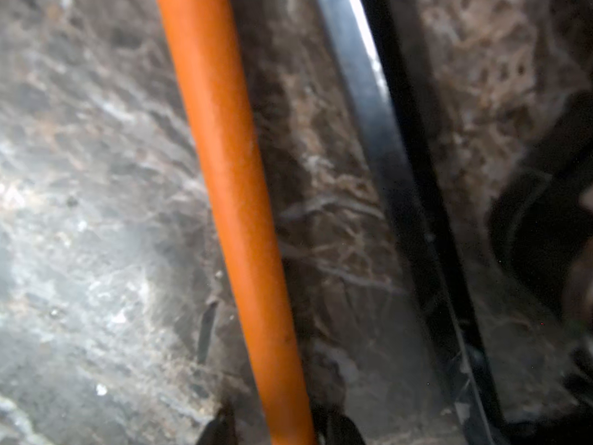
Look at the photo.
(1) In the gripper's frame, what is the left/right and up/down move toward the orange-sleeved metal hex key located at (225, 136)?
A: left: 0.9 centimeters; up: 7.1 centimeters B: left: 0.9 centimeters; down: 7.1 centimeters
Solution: A
